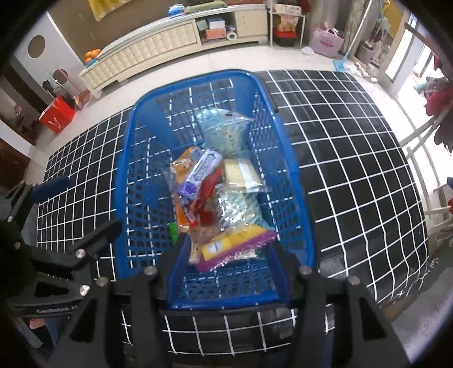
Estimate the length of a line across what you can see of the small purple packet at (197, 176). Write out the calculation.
Real size ≈ 7.8 cm
Edge pixels: (184, 197), (215, 151)
Size in pixels = √((215 - 184)² + (197 - 151)²) = 55 px
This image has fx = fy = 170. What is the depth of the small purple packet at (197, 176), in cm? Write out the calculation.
Depth = focal length × real size / size in pixels = 170 × 7.8 / 55 = 24.1 cm
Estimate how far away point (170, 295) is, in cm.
6.3
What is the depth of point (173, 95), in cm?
20.8
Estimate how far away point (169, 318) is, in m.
0.217
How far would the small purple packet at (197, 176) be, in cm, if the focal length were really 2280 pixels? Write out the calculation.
Depth = focal length × real size / size in pixels = 2280 × 7.8 / 55 = 323.3 cm
